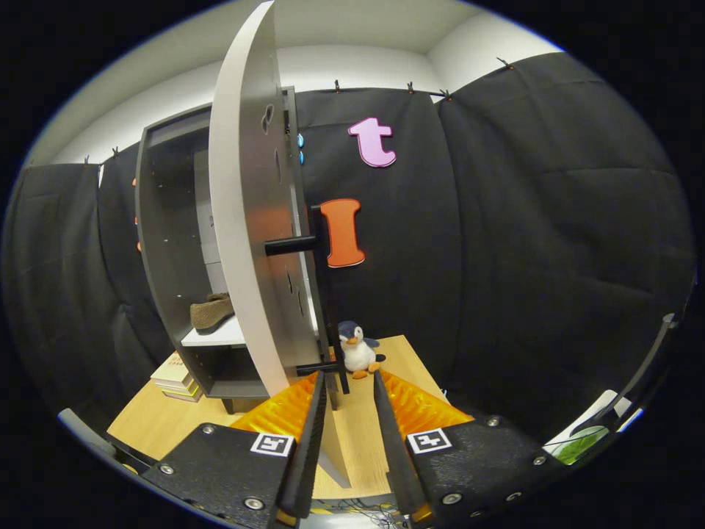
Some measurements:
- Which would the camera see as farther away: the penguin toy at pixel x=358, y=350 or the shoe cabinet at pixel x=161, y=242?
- the penguin toy
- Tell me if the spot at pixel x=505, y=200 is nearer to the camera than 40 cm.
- no
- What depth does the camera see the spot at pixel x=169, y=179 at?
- 48.0 cm
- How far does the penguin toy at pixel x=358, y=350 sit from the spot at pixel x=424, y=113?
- 119.7 cm
